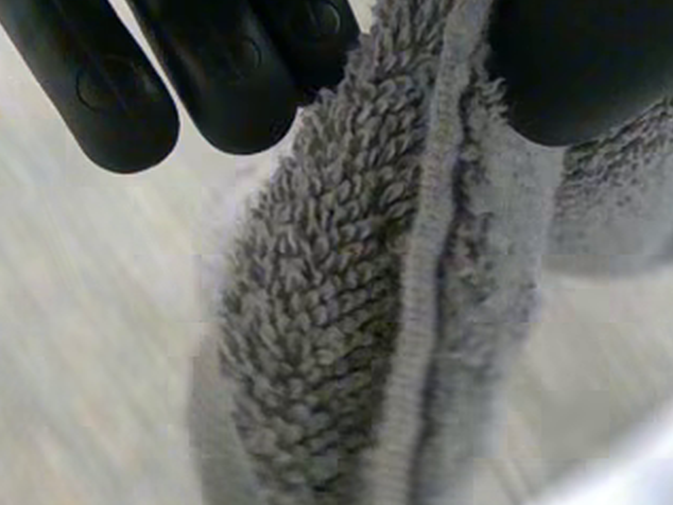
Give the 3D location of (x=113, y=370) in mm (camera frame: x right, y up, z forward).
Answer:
(-148, -77, 567)

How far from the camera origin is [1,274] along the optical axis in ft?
1.791

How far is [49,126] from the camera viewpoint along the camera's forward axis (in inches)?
21.49

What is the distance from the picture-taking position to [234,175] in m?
0.575

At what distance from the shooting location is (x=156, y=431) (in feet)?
1.894

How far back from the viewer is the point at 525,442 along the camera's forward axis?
0.644 metres

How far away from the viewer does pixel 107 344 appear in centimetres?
56.5

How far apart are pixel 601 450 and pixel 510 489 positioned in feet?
0.261

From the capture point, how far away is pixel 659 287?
26.08 inches

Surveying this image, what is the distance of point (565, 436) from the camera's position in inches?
25.68

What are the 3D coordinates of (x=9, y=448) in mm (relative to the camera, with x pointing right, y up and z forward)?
(-212, -126, 555)

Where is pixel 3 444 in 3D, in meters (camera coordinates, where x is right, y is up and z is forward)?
(-0.215, -0.123, 0.554)

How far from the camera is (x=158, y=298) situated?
1.872ft

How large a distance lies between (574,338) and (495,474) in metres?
0.118
